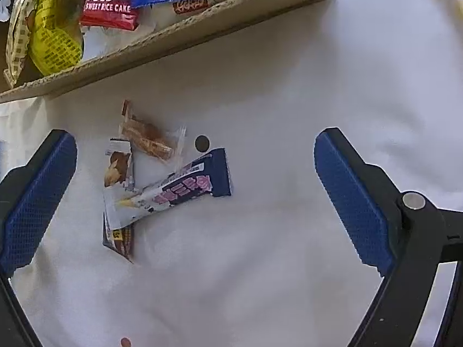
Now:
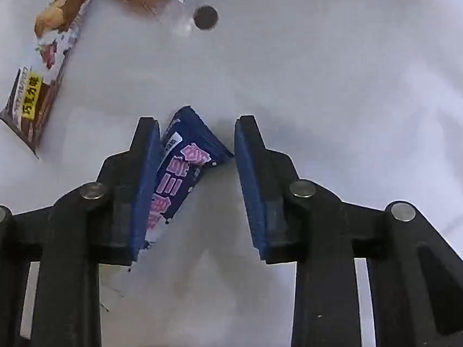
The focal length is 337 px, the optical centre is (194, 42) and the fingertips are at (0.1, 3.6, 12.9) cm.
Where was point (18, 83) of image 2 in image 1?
[106, 221]
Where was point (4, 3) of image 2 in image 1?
[83, 171]
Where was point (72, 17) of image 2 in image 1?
[125, 171]
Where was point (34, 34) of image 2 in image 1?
[106, 188]
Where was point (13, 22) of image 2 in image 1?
[93, 182]
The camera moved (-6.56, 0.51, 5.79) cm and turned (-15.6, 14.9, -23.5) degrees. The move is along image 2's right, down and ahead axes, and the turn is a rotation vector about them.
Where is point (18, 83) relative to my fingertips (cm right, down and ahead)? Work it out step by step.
Match in image 1: (106, 221)
Lens distortion: too large to triangulate
Depth by eye ~ 15.0 cm
Right of the camera ~ -8.7 cm
Down from the camera ~ 2.1 cm
Offset = (right, down, depth) - fingertips = (-8.7, 2.1, 15.0) - (0.1, 3.6, 12.9) = (-8.8, -1.5, 2.1) cm
Between the fingers? no
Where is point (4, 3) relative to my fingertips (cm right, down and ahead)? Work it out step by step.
Match in image 1: (83, 171)
Lens distortion: significant, but it mostly cancels in the depth
With the camera's turn undone = (83, 171) rotated by (15.6, -14.9, 23.5) degrees = (-45, 9)
Parallax in x = -45 - 4 = -49 px
Pixels from centre = -45 - 194 = -239 px
Depth = (focal length * move right - pixels from centre * move ahead) / parallax = (337 * (-6.56) - (-239) * 5.79) / (-49) = (-2210.72 - (-1383.81)) / (-49) = -826.91 / (-49) = 16.9 cm
Right of the camera ~ -10.9 cm
Down from the camera ~ -2.2 cm
Offset = (right, down, depth) - fingertips = (-10.9, -2.2, 16.9) - (0.1, 3.6, 12.9) = (-11.0, -5.8, 4.0) cm
Between the fingers? no
